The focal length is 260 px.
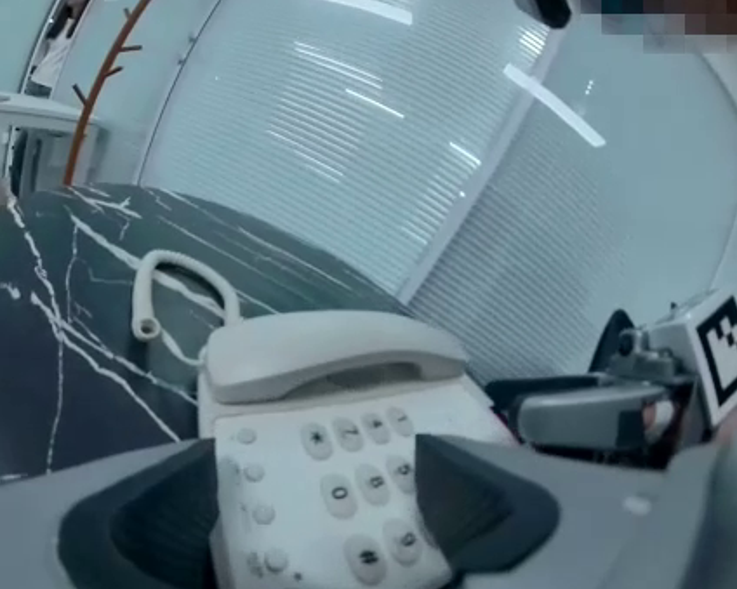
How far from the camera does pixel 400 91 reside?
68.5cm

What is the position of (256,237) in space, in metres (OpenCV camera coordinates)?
(-0.231, -0.125, 0.511)

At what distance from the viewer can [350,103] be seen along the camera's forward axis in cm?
69.8

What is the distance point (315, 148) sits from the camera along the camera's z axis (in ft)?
2.402

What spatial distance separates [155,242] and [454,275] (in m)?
0.766

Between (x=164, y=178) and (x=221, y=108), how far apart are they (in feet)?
1.115

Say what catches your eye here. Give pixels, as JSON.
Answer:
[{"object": "red coat stand", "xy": [122, 40]}, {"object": "phone", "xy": [327, 478]}]

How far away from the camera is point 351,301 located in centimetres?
51.7

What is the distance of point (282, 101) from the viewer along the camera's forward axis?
697 mm

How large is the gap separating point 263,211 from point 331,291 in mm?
467

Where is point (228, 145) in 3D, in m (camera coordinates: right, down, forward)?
(-0.437, -0.512, 0.729)

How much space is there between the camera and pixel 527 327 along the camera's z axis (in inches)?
33.34

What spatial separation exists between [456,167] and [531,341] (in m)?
0.603

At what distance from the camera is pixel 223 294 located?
0.239m

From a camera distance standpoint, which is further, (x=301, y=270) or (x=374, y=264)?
(x=374, y=264)

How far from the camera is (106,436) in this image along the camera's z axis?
7.4 centimetres

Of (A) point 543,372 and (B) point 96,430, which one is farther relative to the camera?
(A) point 543,372

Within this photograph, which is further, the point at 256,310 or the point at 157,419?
the point at 256,310
